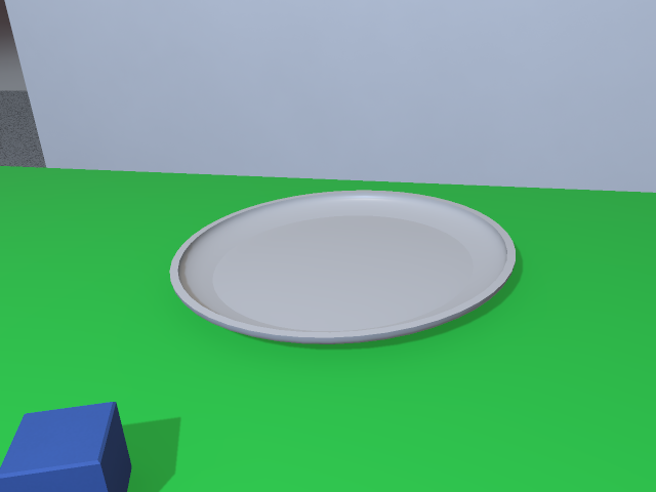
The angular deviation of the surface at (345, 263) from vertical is 90 degrees.
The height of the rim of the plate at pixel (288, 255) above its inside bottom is 9 millimeters.
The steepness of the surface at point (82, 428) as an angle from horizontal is 0 degrees.
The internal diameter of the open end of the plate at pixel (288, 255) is 151 millimeters.
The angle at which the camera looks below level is 24 degrees.
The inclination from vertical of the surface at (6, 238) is 90 degrees.
